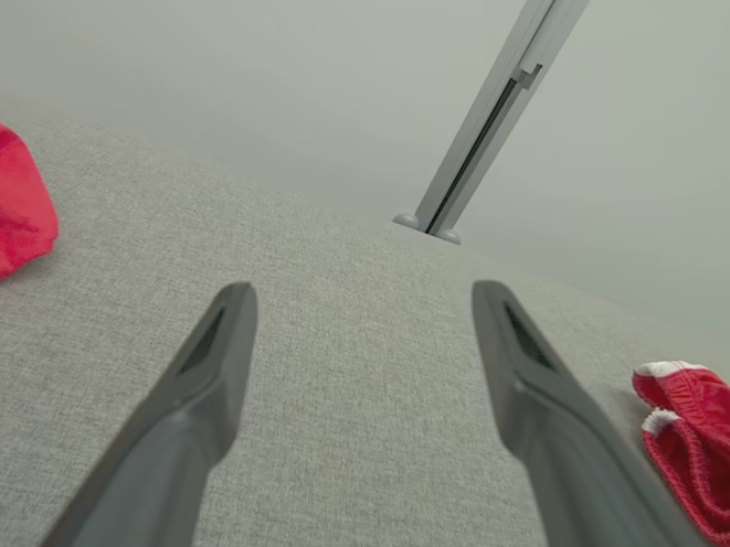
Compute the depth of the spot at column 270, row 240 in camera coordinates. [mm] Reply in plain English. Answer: The spot at column 270, row 240 appears at a camera distance of 343 mm.
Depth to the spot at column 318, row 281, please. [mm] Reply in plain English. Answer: Measured from the camera, the spot at column 318, row 281 is 323 mm away.
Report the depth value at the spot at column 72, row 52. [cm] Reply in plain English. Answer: Measured from the camera, the spot at column 72, row 52 is 65.0 cm away.
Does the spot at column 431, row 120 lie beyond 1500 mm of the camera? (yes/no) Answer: no
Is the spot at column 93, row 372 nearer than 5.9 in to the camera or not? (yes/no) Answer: no
